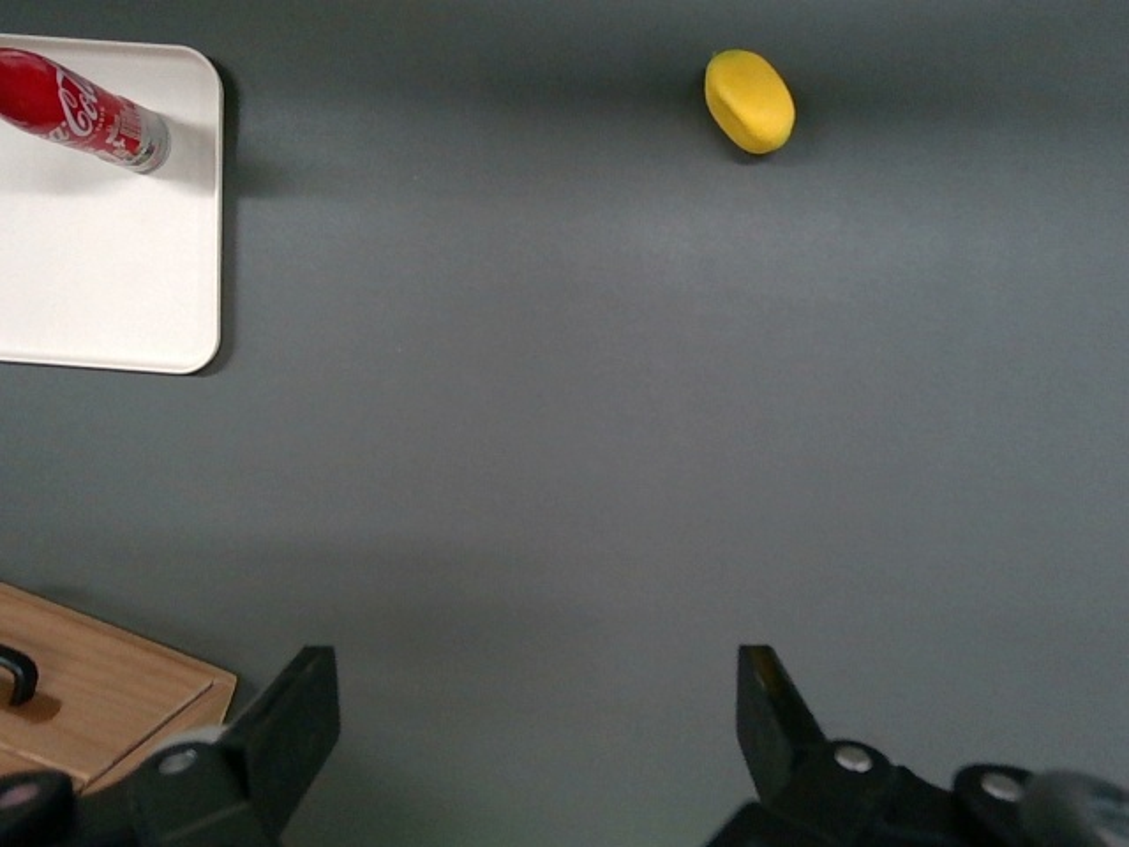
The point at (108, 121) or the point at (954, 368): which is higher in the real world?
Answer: the point at (108, 121)
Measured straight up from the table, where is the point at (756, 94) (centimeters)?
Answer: ~4.7cm
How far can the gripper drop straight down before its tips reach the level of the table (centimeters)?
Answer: ~43.4cm
